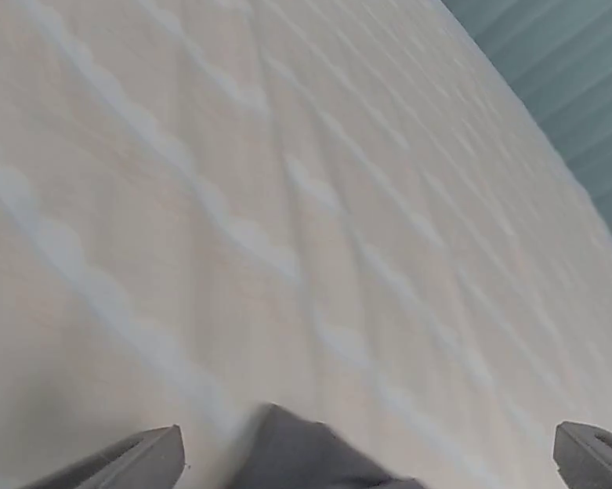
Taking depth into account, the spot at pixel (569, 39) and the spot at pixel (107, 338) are 1561 millimeters apart.
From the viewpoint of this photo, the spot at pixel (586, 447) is 69 millimeters away.
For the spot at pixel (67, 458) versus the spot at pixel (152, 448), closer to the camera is the spot at pixel (152, 448).
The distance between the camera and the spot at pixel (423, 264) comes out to 309 millimeters.
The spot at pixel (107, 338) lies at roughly 149 millimeters from the camera.
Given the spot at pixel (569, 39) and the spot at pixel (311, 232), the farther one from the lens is the spot at pixel (569, 39).
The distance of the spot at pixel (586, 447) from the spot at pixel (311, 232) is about 193 millimeters.
